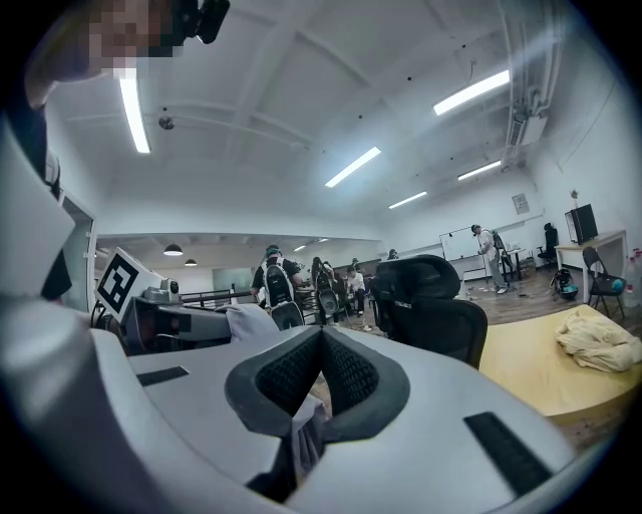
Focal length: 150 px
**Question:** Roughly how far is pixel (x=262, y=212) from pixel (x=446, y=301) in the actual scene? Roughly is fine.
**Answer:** Approx. 4.2m

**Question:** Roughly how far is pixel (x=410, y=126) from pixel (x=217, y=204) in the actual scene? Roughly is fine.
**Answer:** Approx. 4.7m

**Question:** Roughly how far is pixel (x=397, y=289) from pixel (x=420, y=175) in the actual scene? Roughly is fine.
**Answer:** Approx. 5.0m

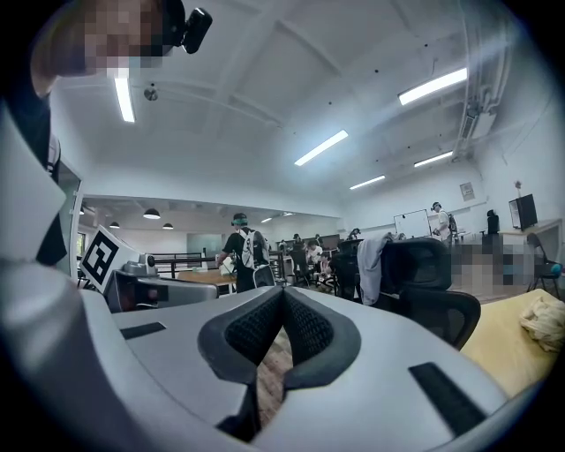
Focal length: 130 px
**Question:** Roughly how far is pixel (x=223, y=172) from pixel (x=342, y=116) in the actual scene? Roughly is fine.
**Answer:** Approx. 3.4m

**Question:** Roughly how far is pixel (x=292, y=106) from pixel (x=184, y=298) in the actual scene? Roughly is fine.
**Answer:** Approx. 3.3m

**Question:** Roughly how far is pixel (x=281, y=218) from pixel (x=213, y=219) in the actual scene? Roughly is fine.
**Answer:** Approx. 3.0m

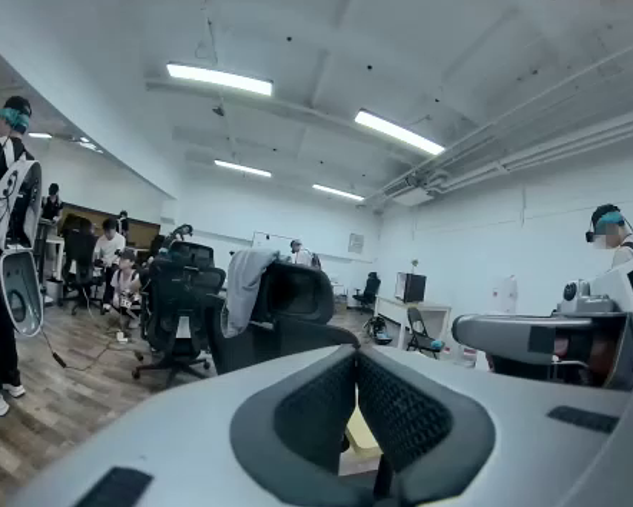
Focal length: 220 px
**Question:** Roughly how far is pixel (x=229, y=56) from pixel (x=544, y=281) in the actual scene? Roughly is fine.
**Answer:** Approx. 5.3m

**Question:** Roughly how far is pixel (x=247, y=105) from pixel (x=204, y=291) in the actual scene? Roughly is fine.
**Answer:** Approx. 3.3m

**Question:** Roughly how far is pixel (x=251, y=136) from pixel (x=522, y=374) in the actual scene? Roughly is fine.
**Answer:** Approx. 5.3m

